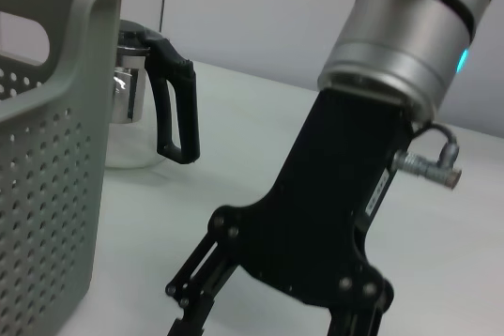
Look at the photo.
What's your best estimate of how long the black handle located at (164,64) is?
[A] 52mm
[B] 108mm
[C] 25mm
[B]
